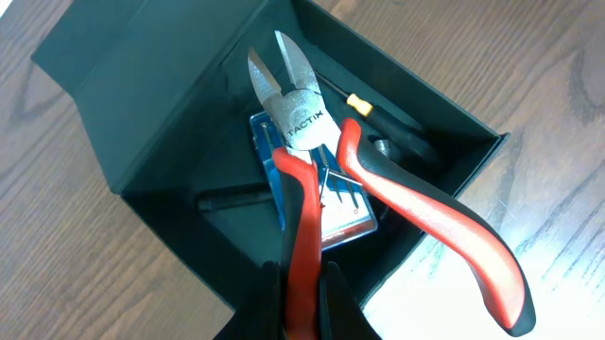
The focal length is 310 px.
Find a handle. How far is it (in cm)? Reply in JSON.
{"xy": [301, 246], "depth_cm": 8.6}
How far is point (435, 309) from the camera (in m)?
0.26
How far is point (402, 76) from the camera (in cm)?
20.9
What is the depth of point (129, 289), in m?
0.30
